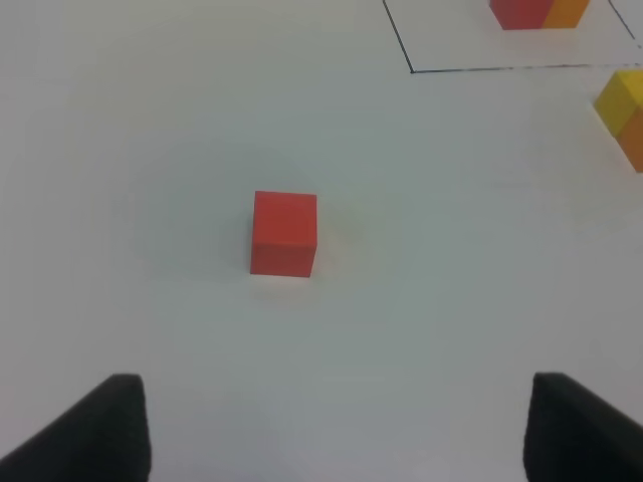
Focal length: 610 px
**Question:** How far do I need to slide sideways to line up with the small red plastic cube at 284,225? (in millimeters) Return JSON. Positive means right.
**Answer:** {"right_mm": -28}

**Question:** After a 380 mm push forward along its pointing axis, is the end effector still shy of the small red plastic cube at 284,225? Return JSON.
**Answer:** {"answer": false}

